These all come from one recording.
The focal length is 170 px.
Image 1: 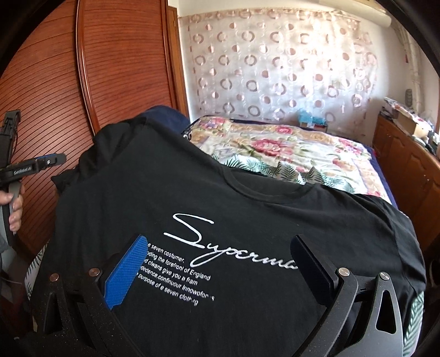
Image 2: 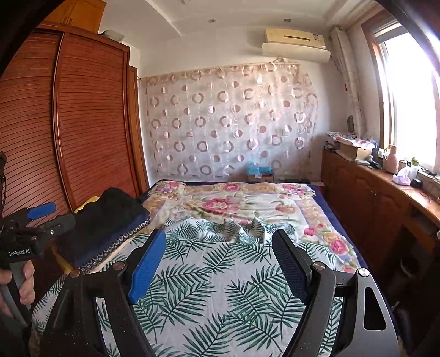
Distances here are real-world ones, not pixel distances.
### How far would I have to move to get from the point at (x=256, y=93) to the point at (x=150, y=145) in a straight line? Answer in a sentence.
My estimate is 1.381 m.

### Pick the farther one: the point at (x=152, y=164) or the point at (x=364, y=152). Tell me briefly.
The point at (x=152, y=164), by depth.

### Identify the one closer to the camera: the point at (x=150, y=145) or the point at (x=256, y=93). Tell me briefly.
The point at (x=256, y=93), by the look of it.

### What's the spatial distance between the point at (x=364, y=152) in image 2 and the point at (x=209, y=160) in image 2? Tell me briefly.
roughly 1.640 m

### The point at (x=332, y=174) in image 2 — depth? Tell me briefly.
Looks like 1.651 m.

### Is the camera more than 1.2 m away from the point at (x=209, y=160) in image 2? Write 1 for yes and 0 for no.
1

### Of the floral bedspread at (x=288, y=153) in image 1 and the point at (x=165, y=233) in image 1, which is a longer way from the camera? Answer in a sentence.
It would be the floral bedspread at (x=288, y=153) in image 1.

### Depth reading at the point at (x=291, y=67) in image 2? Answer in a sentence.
I'd say 1.427 m.

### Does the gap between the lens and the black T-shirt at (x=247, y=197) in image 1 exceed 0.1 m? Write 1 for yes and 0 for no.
1

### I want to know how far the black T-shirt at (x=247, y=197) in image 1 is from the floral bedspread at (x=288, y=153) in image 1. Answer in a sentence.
The distance is about 0.744 m.

